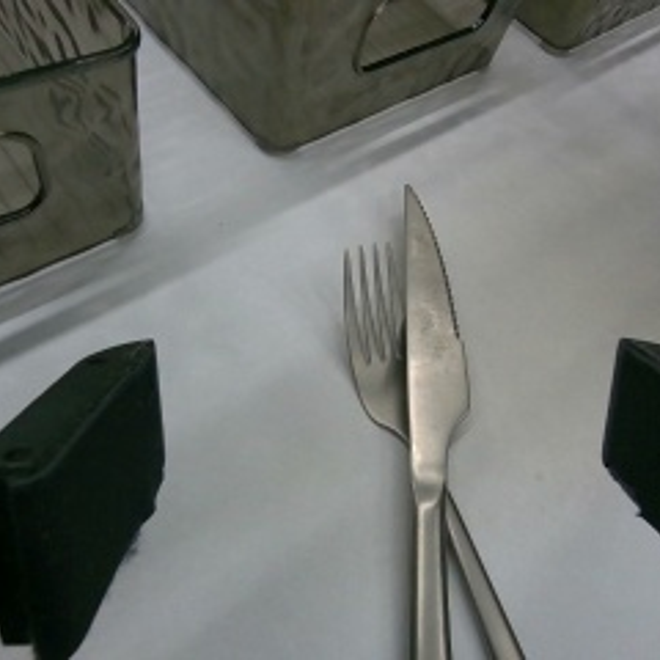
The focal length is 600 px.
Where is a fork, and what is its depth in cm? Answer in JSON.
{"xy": [372, 317], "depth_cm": 21.6}
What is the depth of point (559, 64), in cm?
33.1
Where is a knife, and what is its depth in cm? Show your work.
Pixel: (438, 364)
Edges: (409, 423), (456, 422)
Apparent size = sqrt((456 - 409)**2 + (423 - 422)**2) = 47 px
Real size ~ 1.6 cm
Distance from the camera = focal length * real size / apparent size = 600 * 1.6 / 47 = 20.4 cm
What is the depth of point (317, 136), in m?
0.255
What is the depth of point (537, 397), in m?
0.218
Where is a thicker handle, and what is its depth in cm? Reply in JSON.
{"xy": [493, 620], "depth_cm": 17.3}
